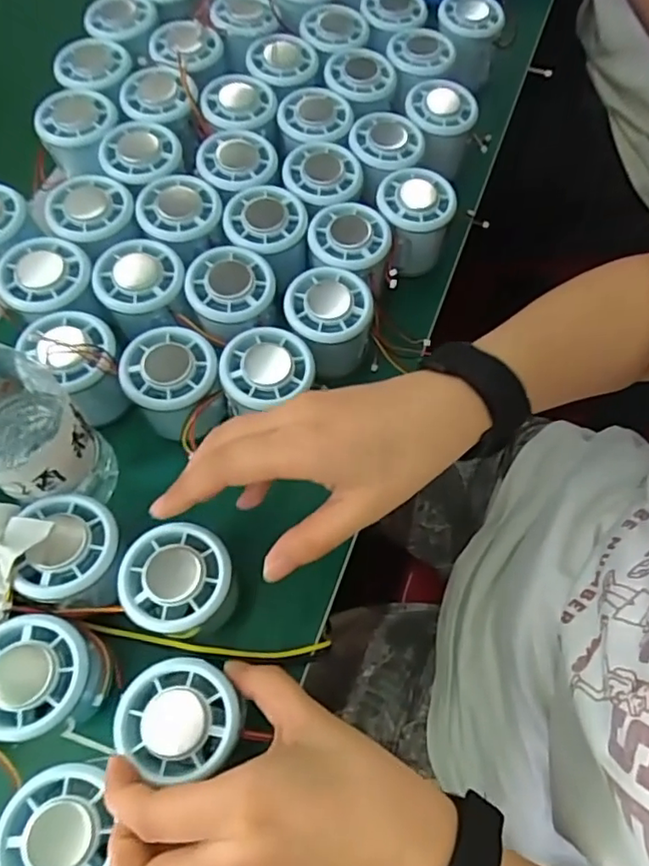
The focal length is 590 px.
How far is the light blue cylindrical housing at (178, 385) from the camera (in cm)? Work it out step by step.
Edge pixels: (173, 325), (173, 442)
Actual size ≈ 7.5 cm
Size in the image = 442 − 325 = 117 px
Depth = focal length × actual size / size in the image = 590 × 7.5 / 117 = 37.8 cm
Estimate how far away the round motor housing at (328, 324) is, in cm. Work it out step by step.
Edge pixels: (325, 266), (325, 382)
Actual size ≈ 8.0 cm
Size in the image = 382 − 266 = 116 px
Depth = focal length × actual size / size in the image = 590 × 8.0 / 116 = 40.7 cm
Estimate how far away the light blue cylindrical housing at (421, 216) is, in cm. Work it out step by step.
Edge pixels: (415, 167), (415, 278)
Actual size ≈ 8.3 cm
Size in the image = 278 − 167 = 111 px
Depth = focal length × actual size / size in the image = 590 × 8.3 / 111 = 44.1 cm
